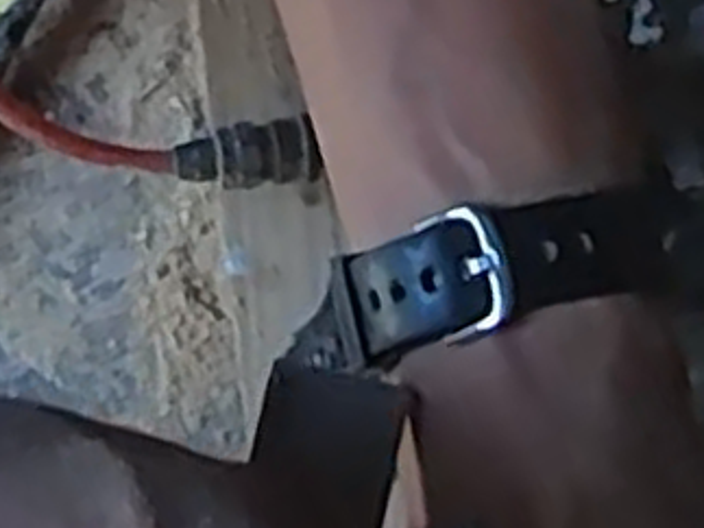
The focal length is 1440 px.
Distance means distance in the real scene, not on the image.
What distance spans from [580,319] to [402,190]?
1.66 inches

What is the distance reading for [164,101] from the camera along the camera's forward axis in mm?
560

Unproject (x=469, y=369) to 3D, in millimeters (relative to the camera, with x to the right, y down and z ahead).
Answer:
(22, 19, 267)

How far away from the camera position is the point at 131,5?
0.57m

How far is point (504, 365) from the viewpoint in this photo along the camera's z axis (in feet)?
0.86

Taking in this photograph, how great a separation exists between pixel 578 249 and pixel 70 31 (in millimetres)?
347

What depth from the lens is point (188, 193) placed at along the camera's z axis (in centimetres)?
55.6

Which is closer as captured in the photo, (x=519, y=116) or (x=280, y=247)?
(x=519, y=116)

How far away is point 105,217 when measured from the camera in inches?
21.94

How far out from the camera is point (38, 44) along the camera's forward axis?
56.3 centimetres

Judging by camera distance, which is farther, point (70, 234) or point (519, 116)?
point (70, 234)

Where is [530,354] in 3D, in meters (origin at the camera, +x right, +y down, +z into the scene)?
(0.033, 0.016, 0.262)

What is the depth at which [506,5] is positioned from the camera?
0.27 meters

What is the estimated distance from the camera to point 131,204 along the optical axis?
1.831 feet

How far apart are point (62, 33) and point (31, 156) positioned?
4.9 cm

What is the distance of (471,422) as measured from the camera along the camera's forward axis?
10.54 inches

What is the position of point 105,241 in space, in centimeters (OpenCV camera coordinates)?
(-9.3, -0.9, 55.7)

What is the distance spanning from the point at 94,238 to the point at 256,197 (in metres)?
0.08

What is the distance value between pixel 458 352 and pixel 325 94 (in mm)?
59

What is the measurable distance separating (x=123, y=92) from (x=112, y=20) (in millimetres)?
30
